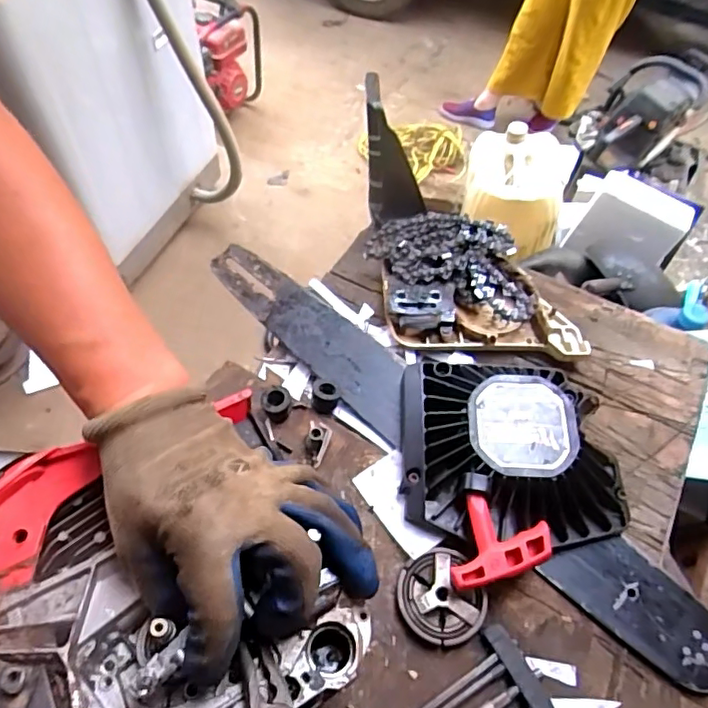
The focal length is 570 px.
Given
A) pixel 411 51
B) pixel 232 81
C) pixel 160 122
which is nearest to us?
pixel 160 122

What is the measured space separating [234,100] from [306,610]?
2191 mm

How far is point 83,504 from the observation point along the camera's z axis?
12.97 inches

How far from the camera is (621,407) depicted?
0.512 m

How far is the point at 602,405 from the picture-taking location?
1.679ft

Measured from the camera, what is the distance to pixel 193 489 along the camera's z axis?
27.0cm

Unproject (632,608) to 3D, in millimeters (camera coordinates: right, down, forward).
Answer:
(204, 186, 414)

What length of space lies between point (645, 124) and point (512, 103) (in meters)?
0.891

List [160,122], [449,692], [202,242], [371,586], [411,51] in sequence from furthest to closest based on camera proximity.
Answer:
[411,51], [202,242], [160,122], [449,692], [371,586]

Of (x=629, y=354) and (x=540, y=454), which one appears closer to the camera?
(x=540, y=454)

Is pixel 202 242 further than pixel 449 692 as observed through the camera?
Yes

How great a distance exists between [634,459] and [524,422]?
13.5 cm

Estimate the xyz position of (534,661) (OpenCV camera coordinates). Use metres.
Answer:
(0.127, 0.216, 0.398)

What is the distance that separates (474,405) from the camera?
17.27 inches

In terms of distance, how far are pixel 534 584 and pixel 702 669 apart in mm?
121

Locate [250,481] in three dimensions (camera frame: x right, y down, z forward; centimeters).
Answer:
(-5.3, 6.5, 28.8)

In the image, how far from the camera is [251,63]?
7.093 ft

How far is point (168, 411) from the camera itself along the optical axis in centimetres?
29.9

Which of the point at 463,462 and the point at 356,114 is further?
the point at 356,114

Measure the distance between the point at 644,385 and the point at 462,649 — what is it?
295 mm

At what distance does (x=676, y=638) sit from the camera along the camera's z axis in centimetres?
40.4

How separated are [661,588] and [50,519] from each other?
41.9 cm

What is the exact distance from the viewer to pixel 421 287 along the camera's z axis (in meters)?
0.546
